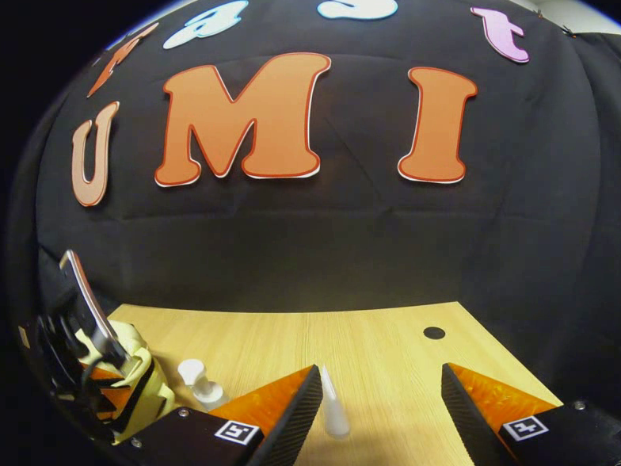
<question>Is the surface at [397, 205] at less than 30 centimetres from the camera?</question>
<answer>nope</answer>
<question>Camera-to-surface at [356, 240] range (cm)? Use a full sentence.</question>
<answer>The surface at [356, 240] appears at a camera distance of 55.6 centimetres.</answer>
<question>Between the surface at [356, 240] and the surface at [276, 278], how far is it (cm)? Use a full sentence.</question>
<answer>The straight-line distance between the surface at [276, 278] and the surface at [356, 240] is 21.6 centimetres.</answer>
<question>the depth at the surface at [276, 278] (cm)? Use a full sentence.</question>
<answer>The camera is separated from the surface at [276, 278] by 60.2 centimetres.</answer>
<question>How far from the camera would you say the surface at [570, 313] is (cm)? Use a full sentence.</question>
<answer>Along the camera's viewing axis, the surface at [570, 313] is 39.4 centimetres out.</answer>
<question>How far off is the surface at [372, 207] from whoever took this picture (cm)? Use a full sentence.</question>
<answer>The distance between the lens and the surface at [372, 207] is 52.2 centimetres.</answer>
<question>Length of the straight line joining the surface at [397, 205] and the surface at [271, 327] (cm)? Use a full sentence.</question>
<answer>The direct distance between the surface at [397, 205] and the surface at [271, 327] works out to 44.3 centimetres.</answer>
<question>Under 100 centimetres from the camera, the surface at [504, 177]?</question>
<answer>yep</answer>
